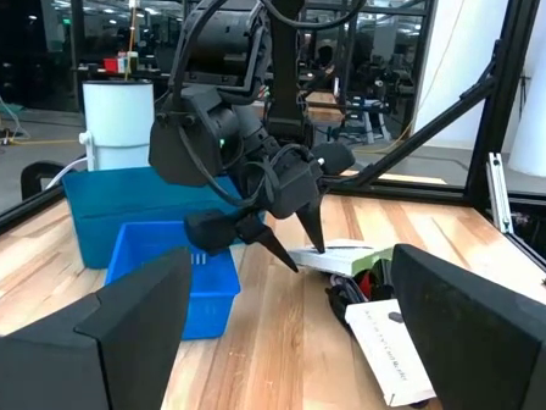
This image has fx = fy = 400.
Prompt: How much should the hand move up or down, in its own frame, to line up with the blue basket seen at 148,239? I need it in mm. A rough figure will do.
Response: down by 149 millimeters

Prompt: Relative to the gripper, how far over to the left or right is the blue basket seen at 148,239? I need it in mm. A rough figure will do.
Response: left by 140 millimeters

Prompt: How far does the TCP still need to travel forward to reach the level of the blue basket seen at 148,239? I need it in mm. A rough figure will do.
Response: approximately 312 millimeters

